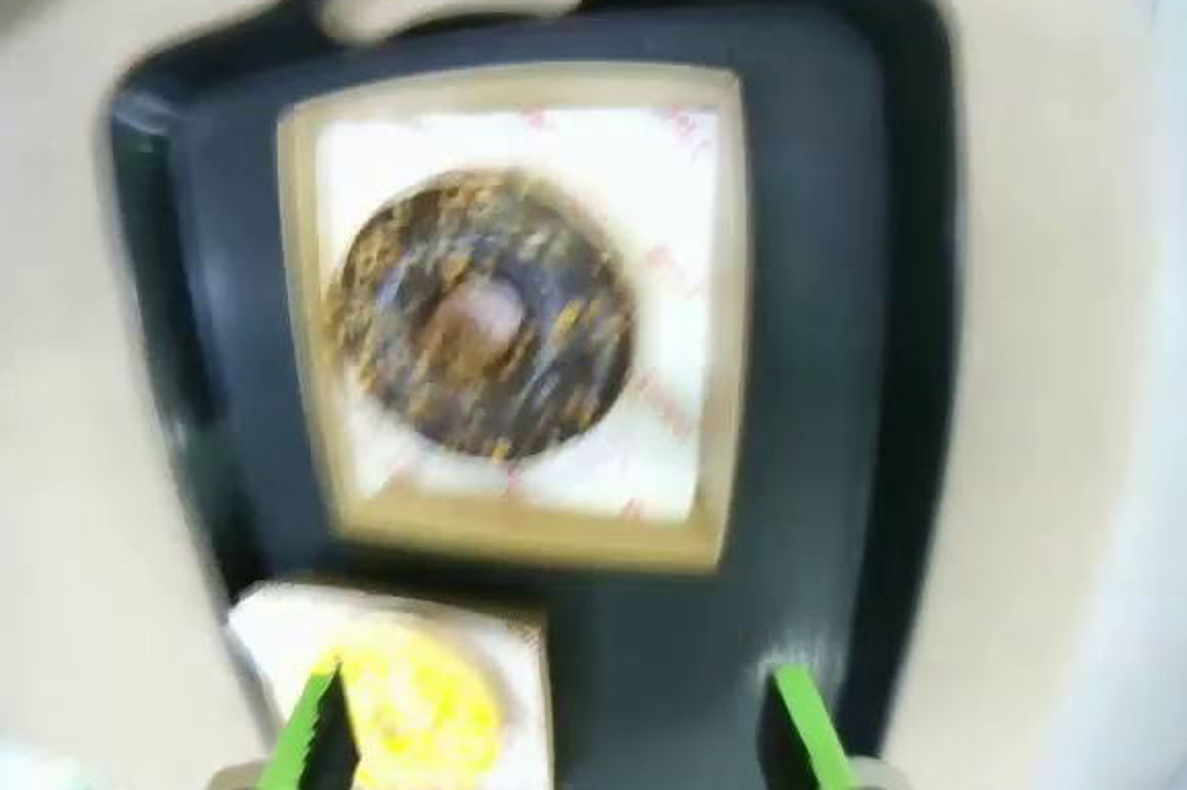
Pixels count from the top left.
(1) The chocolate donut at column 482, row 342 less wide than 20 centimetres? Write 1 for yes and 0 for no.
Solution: 1
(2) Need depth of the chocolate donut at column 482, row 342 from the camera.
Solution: Roughly 21.7 centimetres
